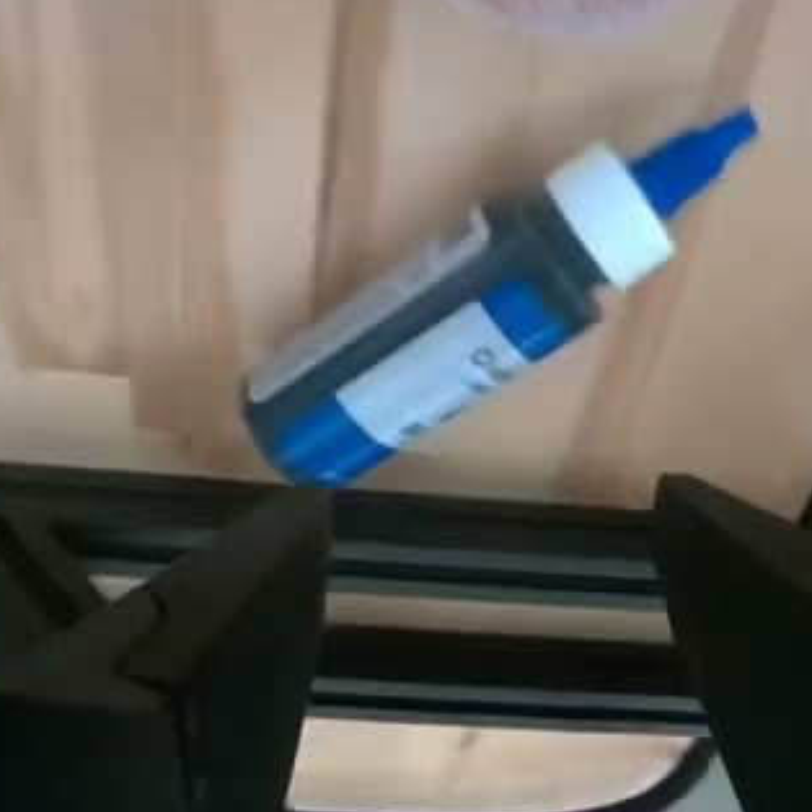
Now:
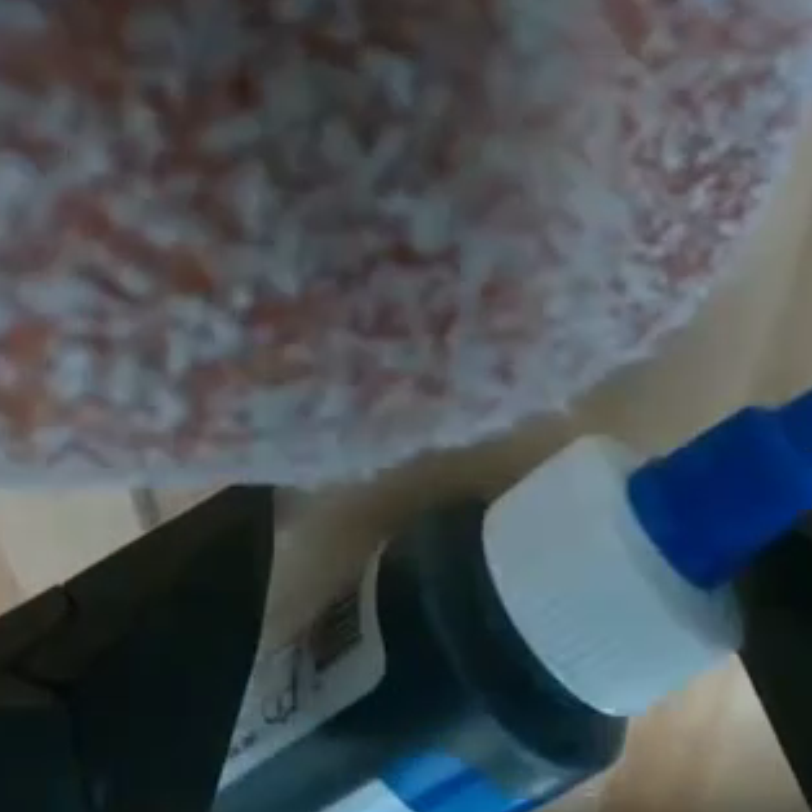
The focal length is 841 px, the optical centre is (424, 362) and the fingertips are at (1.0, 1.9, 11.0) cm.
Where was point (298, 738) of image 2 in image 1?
[438, 280]
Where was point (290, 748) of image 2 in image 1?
[433, 284]
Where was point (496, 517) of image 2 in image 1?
[556, 188]
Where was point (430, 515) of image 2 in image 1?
[498, 191]
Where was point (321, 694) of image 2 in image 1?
[448, 259]
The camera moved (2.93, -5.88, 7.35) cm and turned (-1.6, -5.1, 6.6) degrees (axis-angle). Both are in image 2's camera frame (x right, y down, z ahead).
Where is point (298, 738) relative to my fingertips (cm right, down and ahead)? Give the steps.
Same point in image 1: (438, 280)
Lens distortion: small
Without the rotation = (438, 280) rotated by (1.6, 5.1, -6.6) degrees = (502, 250)
Disparity in y = 250 − 738 = -488 px
Pixels from centre = 250 − 362 = -112 px
Depth = (focal length × move down − pixels from centre × move ahead) / disparity = (841 × (-5.88) − (-112) × 7.35) / (-488) = (-4945.08 − (-823.2)) / (-488) = -4121.88 / (-488) = 8.4 cm
Right of the camera = (x − centre x) × depth / focal length = (298 − 424) × 8.4 / 841 = -1.3 cm
Down from the camera = (y − centre y) × depth / focal length = (738 − 362) × 8.4 / 841 = 3.8 cm
Offset = (right, down, depth) − fingertips = (-1.3, 3.8, 8.4) − (1.0, 1.9, 11.0) = (-2.3, 1.9, -2.6) cm
Between the fingers? maybe
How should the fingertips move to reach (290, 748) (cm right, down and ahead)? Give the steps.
Same point in image 1: (433, 284)
Lens distortion: small
Without the rotation = (433, 284) rotated by (1.6, 5.1, -6.6) degrees = (498, 255)
Disparity in y = 255 − 748 = -493 px
Pixels from centre = 255 − 362 = -107 px
Depth = (focal length × move down − pixels from centre × move ahead) / disparity = (841 × (-5.88) − (-107) × 7.35) / (-493) = (-4945.08 − (-786.45)) / (-493) = -4158.63 / (-493) = 8.4 cm
Right of the camera = (x − centre x) × depth / focal length = (290 − 424) × 8.4 / 841 = -1.3 cm
Down from the camera = (y − centre y) × depth / focal length = (748 − 362) × 8.4 / 841 = 3.9 cm
Offset = (right, down, depth) − fingertips = (-1.3, 3.9, 8.4) − (1.0, 1.9, 11.0) = (-2.3, 2.0, -2.6) cm
Between the fingers? maybe
